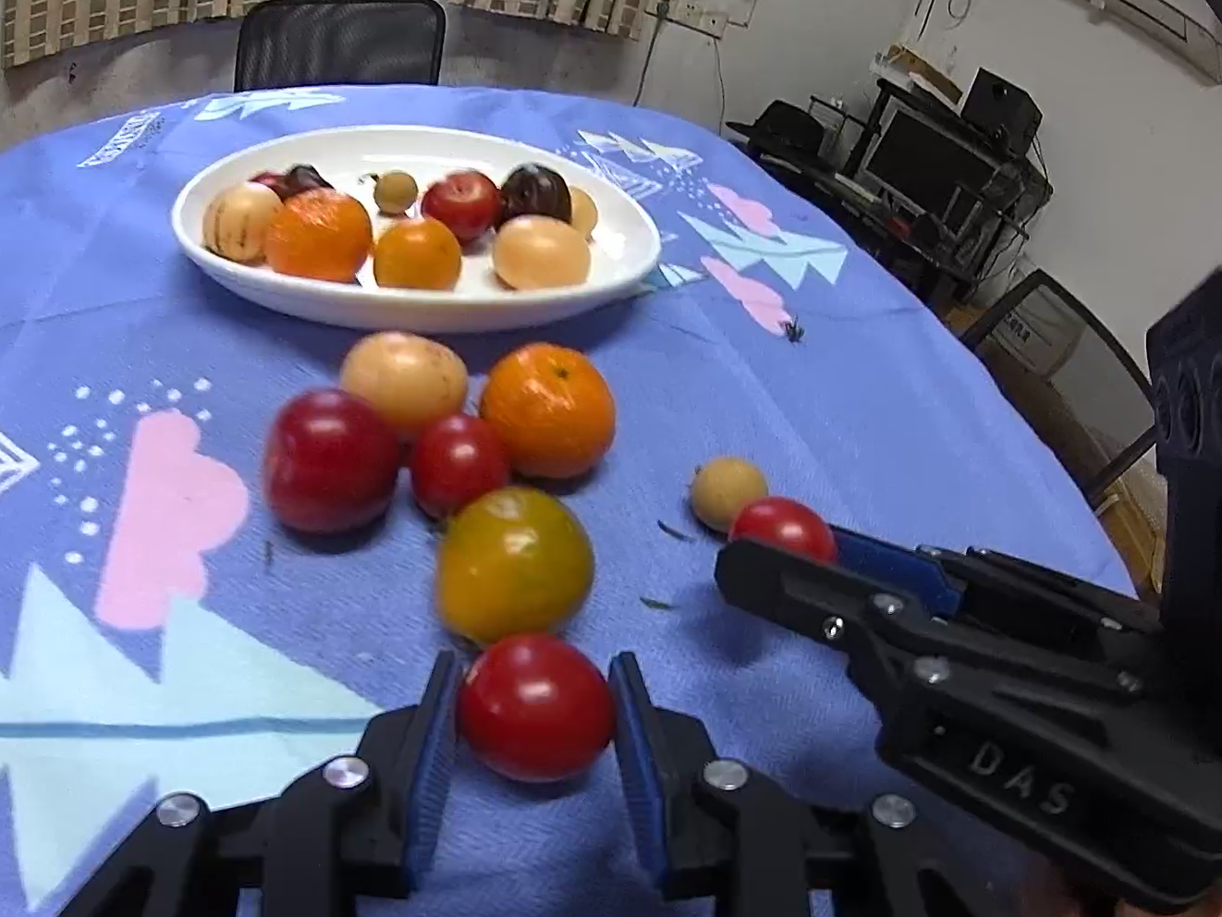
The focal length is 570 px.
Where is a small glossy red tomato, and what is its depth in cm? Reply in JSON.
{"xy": [536, 707], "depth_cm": 10.1}
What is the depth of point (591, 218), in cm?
28.4
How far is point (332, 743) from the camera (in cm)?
11.9
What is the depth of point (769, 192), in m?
0.466
